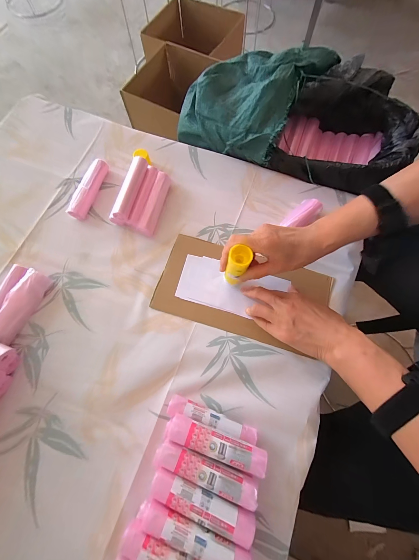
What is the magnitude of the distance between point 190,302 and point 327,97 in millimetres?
429

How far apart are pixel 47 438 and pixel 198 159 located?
0.517 m

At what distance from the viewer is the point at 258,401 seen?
340mm

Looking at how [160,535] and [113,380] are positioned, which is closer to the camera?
[160,535]

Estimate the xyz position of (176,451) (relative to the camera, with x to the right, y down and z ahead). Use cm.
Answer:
(-4.0, 20.5, 28.7)

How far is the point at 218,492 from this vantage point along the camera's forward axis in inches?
10.87

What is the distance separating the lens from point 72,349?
36.5 centimetres

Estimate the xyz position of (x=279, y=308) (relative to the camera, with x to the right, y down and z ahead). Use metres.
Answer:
(0.094, 0.039, 0.325)

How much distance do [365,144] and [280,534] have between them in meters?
0.645

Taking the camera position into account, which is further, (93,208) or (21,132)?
(21,132)

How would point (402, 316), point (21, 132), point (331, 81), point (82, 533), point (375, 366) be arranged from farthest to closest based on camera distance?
point (21, 132), point (402, 316), point (331, 81), point (82, 533), point (375, 366)

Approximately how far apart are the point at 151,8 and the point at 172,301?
1906 mm

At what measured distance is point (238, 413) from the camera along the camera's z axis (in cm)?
33.6

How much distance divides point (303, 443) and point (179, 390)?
18.2 centimetres

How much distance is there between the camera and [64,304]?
1.281ft

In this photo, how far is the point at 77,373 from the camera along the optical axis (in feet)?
1.164

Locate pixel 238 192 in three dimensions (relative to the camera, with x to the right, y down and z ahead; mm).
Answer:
(56, -165, 457)

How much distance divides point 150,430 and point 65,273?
0.282 meters

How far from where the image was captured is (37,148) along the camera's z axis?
1.633 ft

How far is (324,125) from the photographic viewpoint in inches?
19.04

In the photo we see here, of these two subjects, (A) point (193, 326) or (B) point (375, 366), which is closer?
(B) point (375, 366)

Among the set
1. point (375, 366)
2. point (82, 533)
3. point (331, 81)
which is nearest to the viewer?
point (375, 366)

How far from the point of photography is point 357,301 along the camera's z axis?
2.742 ft
